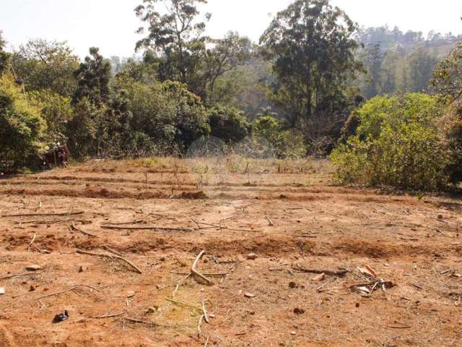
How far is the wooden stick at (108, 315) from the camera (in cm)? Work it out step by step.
Edge pixels: (91, 318), (125, 312)
Actual size ~ 29.3 cm
Size in the image = sqrt((125 - 91)**2 + (318 - 312)**2) = 35 px
Focal length ~ 390 px
Depth = focal length * actual size / size in the image = 390 * 29.3 / 35 = 326.5 cm
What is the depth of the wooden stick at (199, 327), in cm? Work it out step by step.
Edge pixels: (201, 314), (197, 337)
Actual size ~ 18.5 cm
Size in the image = sqrt((201 - 197)**2 + (337 - 314)**2) = 23 px
Depth = focal length * actual size / size in the image = 390 * 18.5 / 23 = 313.7 cm
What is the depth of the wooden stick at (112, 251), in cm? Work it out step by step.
Edge pixels: (102, 246), (123, 255)
Actual size ~ 26.5 cm
Size in the image = sqrt((123 - 102)**2 + (255 - 246)**2) = 23 px
Depth = focal length * actual size / size in the image = 390 * 26.5 / 23 = 449.3 cm
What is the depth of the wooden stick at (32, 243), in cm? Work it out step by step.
Edge pixels: (36, 233), (27, 250)
Actual size ~ 24.0 cm
Size in the image = sqrt((36 - 27)**2 + (250 - 233)**2) = 19 px
Depth = focal length * actual size / size in the image = 390 * 24.0 / 19 = 492.6 cm
